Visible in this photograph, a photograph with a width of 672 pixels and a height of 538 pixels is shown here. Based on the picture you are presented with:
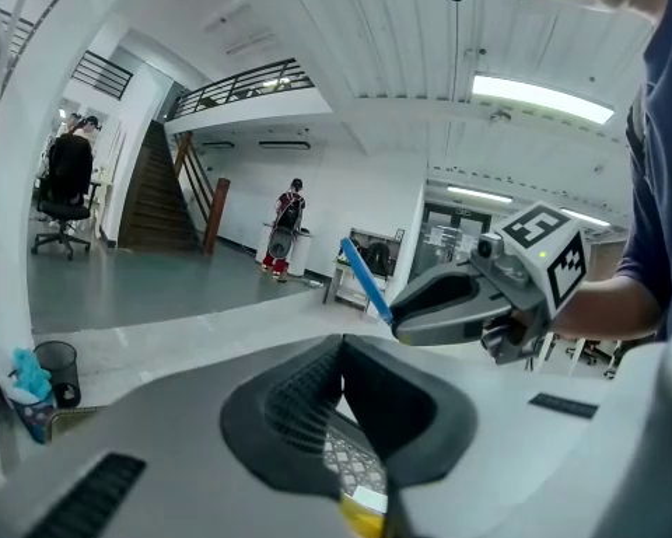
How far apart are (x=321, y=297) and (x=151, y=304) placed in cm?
230.3

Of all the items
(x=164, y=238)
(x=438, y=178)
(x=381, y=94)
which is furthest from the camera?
(x=438, y=178)

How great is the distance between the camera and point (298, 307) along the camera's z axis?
8.981ft

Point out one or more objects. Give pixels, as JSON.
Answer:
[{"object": "blue handle", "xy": [364, 278]}]

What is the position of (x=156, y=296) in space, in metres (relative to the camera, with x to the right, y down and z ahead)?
(-1.425, 0.271, 1.416)

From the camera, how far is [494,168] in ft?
9.022

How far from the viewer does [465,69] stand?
116.1cm

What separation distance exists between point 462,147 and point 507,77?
6.104ft

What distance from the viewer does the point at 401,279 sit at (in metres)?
3.516

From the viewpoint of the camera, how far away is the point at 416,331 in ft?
0.561

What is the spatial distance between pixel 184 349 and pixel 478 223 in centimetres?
611.0

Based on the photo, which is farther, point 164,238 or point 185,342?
point 164,238

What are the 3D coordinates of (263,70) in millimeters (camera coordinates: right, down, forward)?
(-1419, -3661, 2800)

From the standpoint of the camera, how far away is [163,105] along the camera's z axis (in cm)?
436.3

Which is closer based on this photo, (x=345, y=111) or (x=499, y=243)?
(x=499, y=243)

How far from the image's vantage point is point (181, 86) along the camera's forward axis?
4281 mm

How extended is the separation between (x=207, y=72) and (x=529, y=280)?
26.623 feet

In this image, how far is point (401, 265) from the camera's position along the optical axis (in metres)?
3.226
